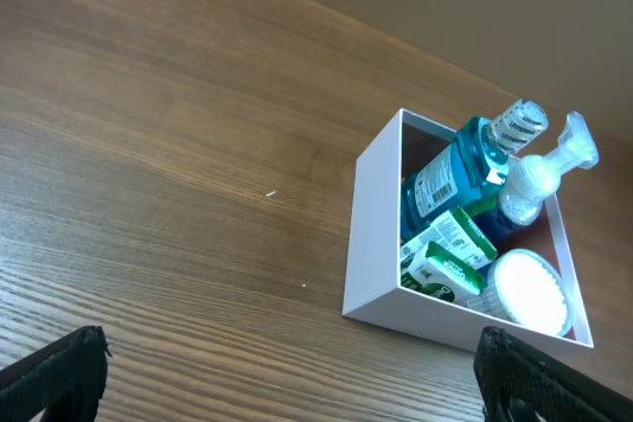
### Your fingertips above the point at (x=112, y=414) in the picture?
Yes.

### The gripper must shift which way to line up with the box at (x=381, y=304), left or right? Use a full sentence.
In the photo, the box at (x=381, y=304) is found to the right of the gripper.

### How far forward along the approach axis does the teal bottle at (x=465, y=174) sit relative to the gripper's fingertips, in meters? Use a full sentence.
Along the gripper's pointing direction, the teal bottle at (x=465, y=174) lies ahead of the fingertips by 0.24 meters.

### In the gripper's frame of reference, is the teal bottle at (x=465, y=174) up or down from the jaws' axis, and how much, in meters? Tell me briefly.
It's 0.05 meters down in the gripper's frame.

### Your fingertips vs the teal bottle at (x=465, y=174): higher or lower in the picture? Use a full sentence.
The fingertips are lower in the picture.

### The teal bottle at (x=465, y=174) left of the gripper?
no

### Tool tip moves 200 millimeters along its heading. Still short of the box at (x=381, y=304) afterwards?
no

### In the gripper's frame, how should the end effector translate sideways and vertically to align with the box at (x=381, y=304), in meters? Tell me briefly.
Go 0.07 meters right and 0.13 meters down.

